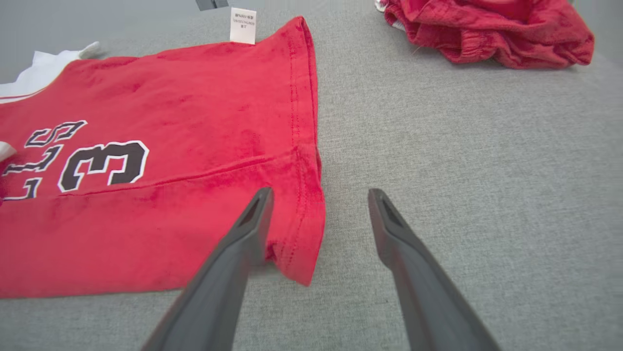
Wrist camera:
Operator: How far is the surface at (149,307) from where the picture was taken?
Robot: About 147 millimeters.
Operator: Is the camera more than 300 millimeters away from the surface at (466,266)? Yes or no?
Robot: No.
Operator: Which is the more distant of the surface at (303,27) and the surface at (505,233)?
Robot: The surface at (303,27).
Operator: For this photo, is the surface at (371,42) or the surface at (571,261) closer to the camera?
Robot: The surface at (571,261).
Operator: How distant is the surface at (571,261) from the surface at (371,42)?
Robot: About 235 millimeters.
